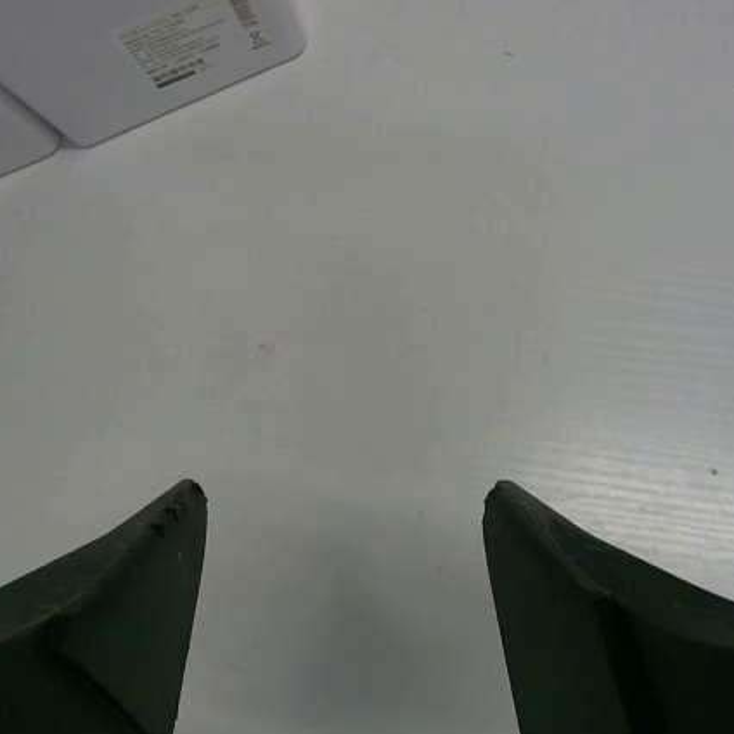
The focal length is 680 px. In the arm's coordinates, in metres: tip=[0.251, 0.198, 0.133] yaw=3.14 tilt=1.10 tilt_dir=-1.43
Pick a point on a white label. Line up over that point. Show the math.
White label: pixel (180, 44)
Going straight down, the gripper lands at: (443, 527)
Error right in the picture ≈ -0.110 m
Error up in the picture ≈ 0.230 m
Picture right, in the arm's axes = (cos(yaw), sin(yaw)) = (cos(3.14), sin(3.14)) = (-1.000, 0.002)
Picture up, in the arm's axes = (-sin(yaw), cos(yaw)) = (-0.002, -1.000)
Move = error right * picture right + error up * picture up = -0.110 * (-1.000, 0.002) + 0.230 * (-0.002, -1.000) = (0.110, -0.230) m
Goal = tip + move = (0.251, 0.198) + (0.110, -0.230) = (0.361, -0.032) m
Length of the move = sqrt(0.110^2 + (-0.230)^2) = 0.255 m
Lined up to begin with (within 0.02 m)? 0.255 >= 0.02, so no
